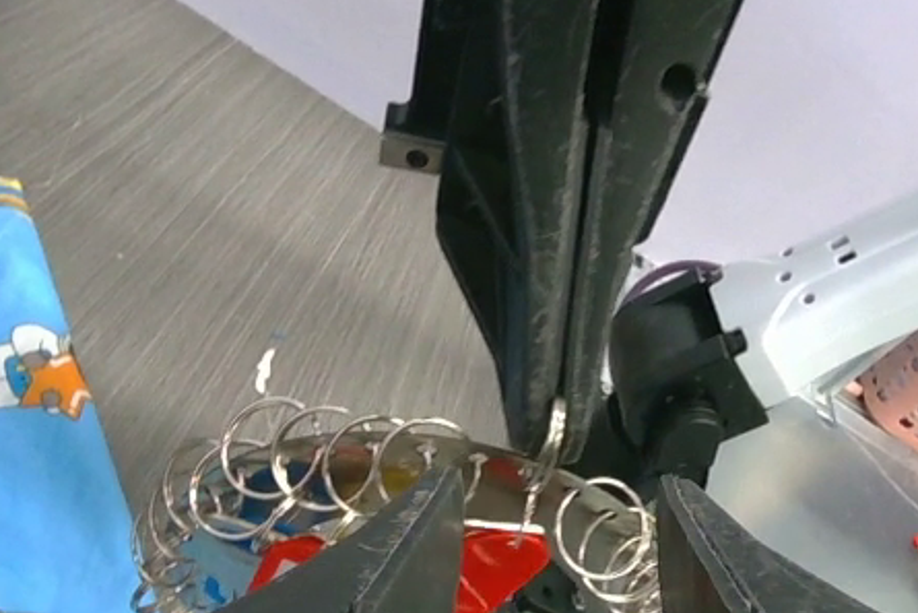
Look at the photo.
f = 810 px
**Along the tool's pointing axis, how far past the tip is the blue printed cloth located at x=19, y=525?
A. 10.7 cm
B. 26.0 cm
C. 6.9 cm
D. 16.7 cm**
C.

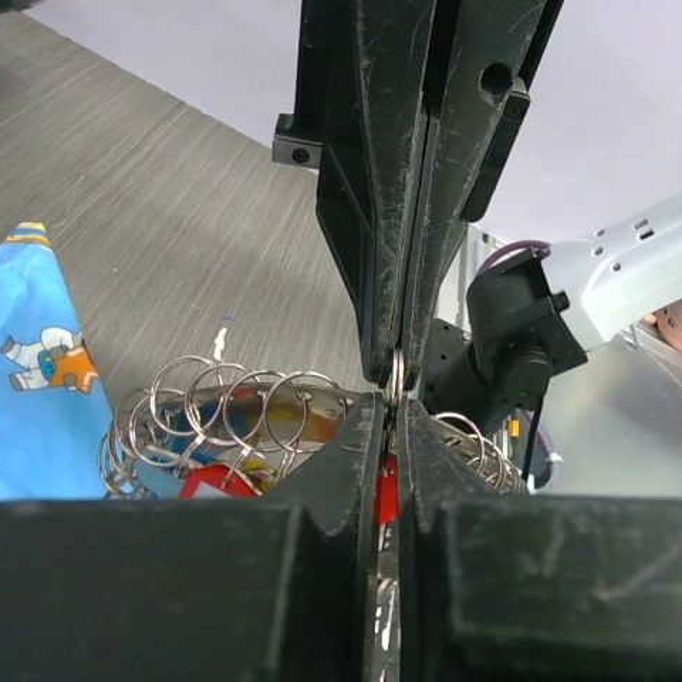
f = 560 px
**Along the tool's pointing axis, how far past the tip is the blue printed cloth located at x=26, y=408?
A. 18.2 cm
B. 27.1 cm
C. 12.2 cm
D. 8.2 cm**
D.

